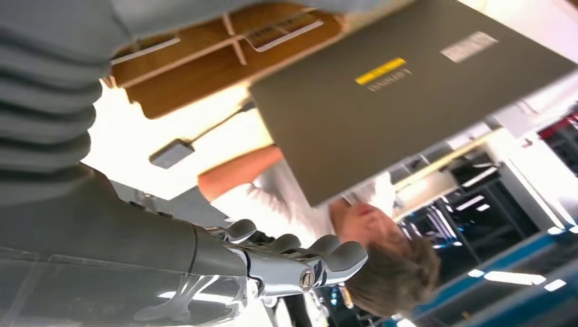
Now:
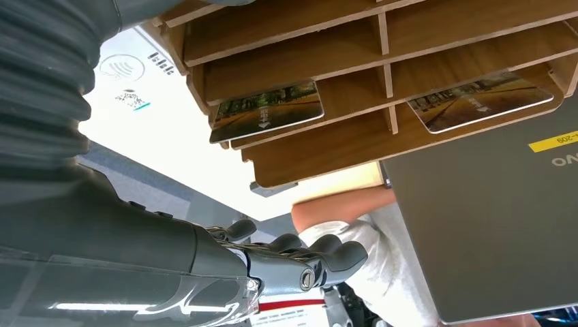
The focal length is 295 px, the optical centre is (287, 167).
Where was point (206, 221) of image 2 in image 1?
hidden
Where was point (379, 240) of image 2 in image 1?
[277, 191]
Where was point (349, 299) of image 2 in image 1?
hidden
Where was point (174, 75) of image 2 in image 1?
hidden
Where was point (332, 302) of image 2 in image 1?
hidden
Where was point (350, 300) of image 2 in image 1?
hidden
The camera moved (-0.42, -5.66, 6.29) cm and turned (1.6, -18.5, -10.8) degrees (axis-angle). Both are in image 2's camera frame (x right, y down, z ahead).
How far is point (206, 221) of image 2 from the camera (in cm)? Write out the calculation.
Match in image 1: hidden, so can't triangulate
Estimated depth ≈ 147.1 cm
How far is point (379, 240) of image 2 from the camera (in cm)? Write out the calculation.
Match in image 1: (277, 191)
Lens distortion: small
Corrected for the turn = (277, 191) rotated by (-1.6, 18.5, 10.8) degrees = (369, 207)
Disparity in y = 207 - 240 = -33 px
Pixels from centre = 207 - 167 = 40 px
Depth = (focal length * move down - pixels from centre * move ahead) / disparity = (295 * (-5.66) - 40 * 6.29) / (-33) = (-1669.7 - 251.6) / (-33) = -1921.3 / (-33) = 58.2 cm
